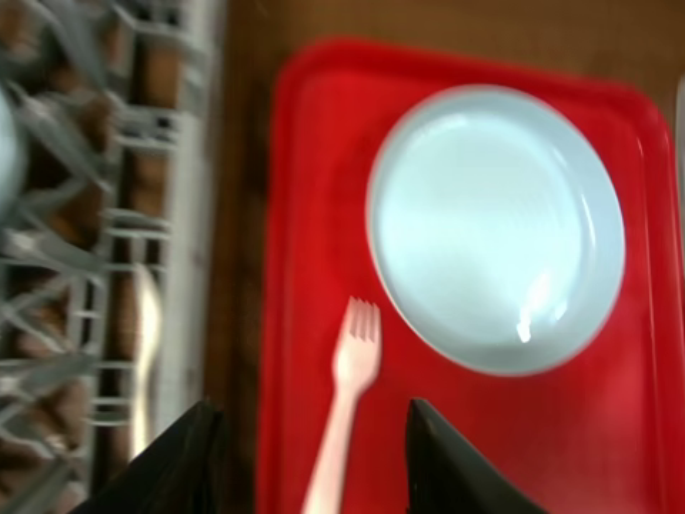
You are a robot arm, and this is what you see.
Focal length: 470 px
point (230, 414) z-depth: 26.2 centimetres
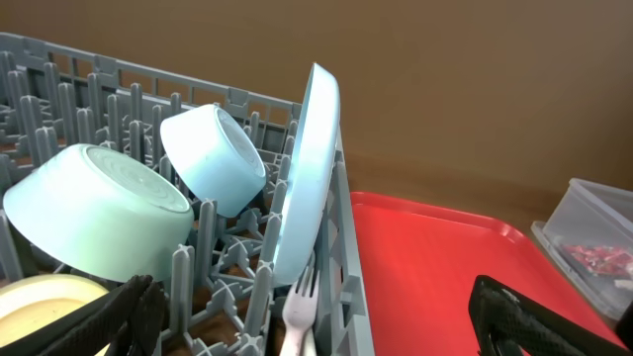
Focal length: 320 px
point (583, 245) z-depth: 45.3 centimetres
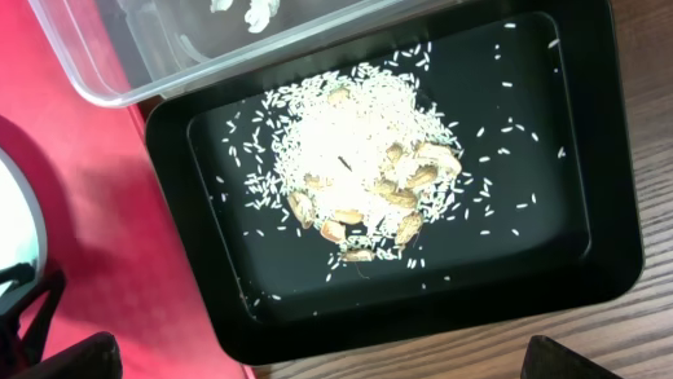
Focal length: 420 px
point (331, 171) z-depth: 28.3 centimetres
